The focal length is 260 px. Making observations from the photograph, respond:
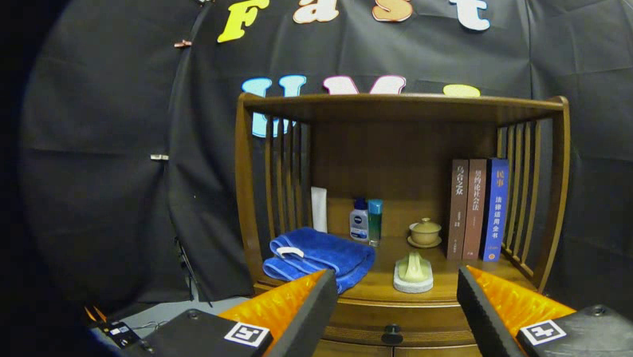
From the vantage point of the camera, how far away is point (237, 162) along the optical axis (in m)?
0.444

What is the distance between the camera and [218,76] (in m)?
1.187

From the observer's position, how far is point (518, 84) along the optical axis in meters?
0.834

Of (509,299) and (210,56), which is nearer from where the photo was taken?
(509,299)

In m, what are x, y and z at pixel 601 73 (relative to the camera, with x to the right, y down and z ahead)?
(0.991, -0.451, 0.430)

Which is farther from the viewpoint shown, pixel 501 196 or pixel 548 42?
pixel 548 42

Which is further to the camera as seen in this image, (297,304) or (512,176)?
(512,176)

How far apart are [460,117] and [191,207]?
131.8cm

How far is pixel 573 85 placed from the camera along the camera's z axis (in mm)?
583

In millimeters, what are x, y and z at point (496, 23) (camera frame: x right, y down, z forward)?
(816, -900, 842)

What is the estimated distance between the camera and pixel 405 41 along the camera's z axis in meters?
0.961

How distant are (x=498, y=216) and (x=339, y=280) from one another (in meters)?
0.360

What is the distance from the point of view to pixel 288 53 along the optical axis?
1092mm

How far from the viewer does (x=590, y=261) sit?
1.638ft

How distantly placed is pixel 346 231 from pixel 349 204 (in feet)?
0.312

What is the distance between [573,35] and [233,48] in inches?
64.98

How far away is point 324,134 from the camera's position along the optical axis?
739 mm
